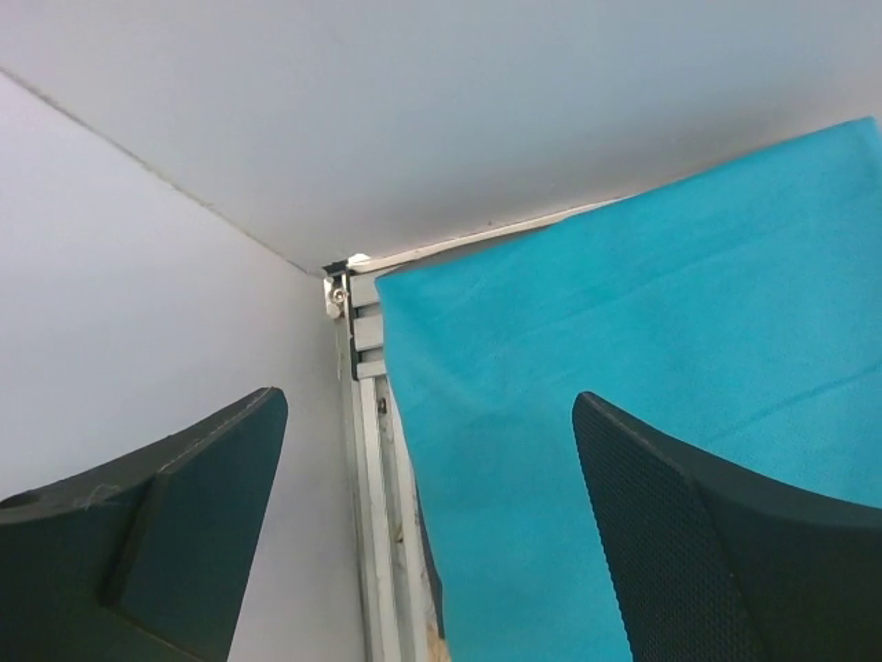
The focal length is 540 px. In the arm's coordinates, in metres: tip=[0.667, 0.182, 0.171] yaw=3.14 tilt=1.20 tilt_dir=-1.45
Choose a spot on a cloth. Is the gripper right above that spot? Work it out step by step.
Cloth: pixel (711, 302)
Spot straight below the gripper: (504, 446)
Error right in the picture: about 0.100 m
Error up in the picture: about 0.063 m
Picture right, in the arm's axes = (cos(yaw), sin(yaw)) = (cos(3.14), sin(3.14)) = (-1.000, 0.002)
Picture up, in the arm's axes = (-sin(yaw), cos(yaw)) = (-0.002, -1.000)
Move = error right * picture right + error up * picture up = 0.100 * (-1.000, 0.002) + 0.063 * (-0.002, -1.000) = (-0.100, -0.063) m
Target = tip + move = (0.667, 0.182) + (-0.100, -0.063) = (0.567, 0.119) m
Length of the move = sqrt((-0.100)^2 + (-0.063)^2) = 0.118 m
Lined up (within 0.02 m)? 0.118 >= 0.02, so no
